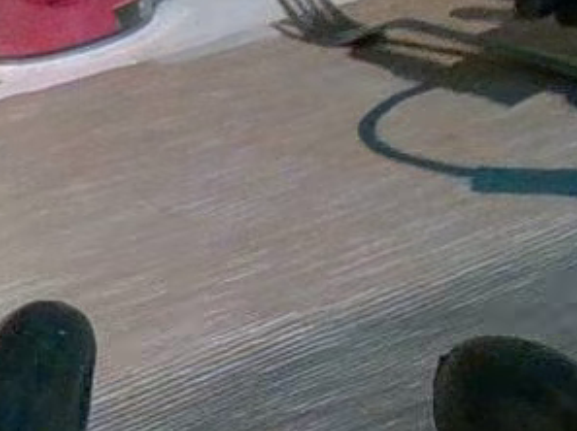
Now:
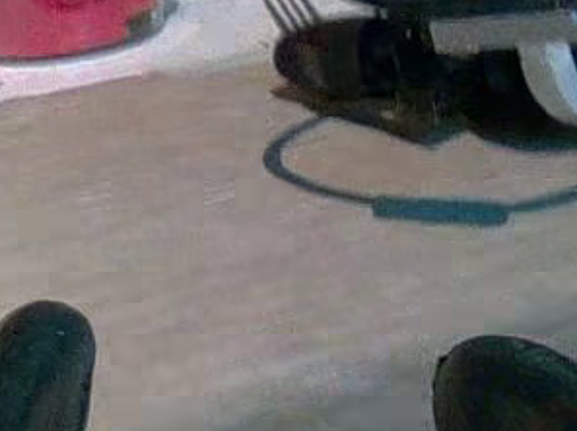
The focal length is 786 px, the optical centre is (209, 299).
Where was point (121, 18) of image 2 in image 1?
[110, 10]
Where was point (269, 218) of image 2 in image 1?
[252, 192]
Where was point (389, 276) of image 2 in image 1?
[363, 238]
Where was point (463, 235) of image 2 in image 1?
[433, 196]
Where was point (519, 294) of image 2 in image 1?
[484, 246]
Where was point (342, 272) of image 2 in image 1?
[320, 237]
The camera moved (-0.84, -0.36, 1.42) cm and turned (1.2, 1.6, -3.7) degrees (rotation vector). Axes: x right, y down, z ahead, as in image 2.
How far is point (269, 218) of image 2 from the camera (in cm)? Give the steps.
In image 1: (252, 192)
Lens distortion: small
Corrected for the turn = (252, 192) rotated by (-1.2, -1.6, 3.7) degrees = (236, 211)
Parallax in x = 236 - 269 = -33 px
Pixels from centre = 236 - 209 = 27 px
Depth = (focal length × move right - pixels from centre × move ahead) / parallax = (786 × (-0.84) - 27 × 1.42) / (-33) = (-660.24 - 38.34) / (-33) = -698.58 / (-33) = 21.2 cm
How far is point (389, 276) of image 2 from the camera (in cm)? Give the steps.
In image 1: (363, 238)
Lens distortion: small
Corrected for the turn = (363, 238) rotated by (-1.2, -1.6, 3.7) degrees = (343, 264)
Parallax in x = 343 - 389 = -46 px
Pixels from centre = 343 - 209 = 134 px
Depth = (focal length × move right - pixels from centre × move ahead) / parallax = (786 × (-0.84) - 134 × 1.42) / (-46) = (-660.24 - 190.28) / (-46) = -850.52 / (-46) = 18.5 cm
